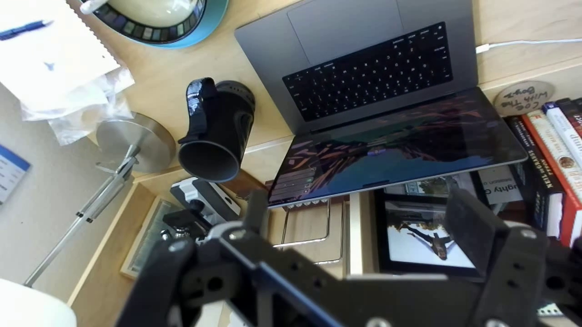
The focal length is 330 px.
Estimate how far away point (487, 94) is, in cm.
59.1
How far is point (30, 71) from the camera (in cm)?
62.8
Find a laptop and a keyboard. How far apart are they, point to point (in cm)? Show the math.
Laptop: at (364, 62), depth ≈ 57.2 cm
Keyboard: at (403, 65), depth ≈ 56.9 cm
Offset across the image ≈ 6.4 cm
Depth offset = 57.2 − 56.9 = 0.3 cm
Total distance = √(offset across the image² + depth offset²) = √(6.4² + 0.3²) = 6.4 cm
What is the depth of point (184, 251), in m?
0.104
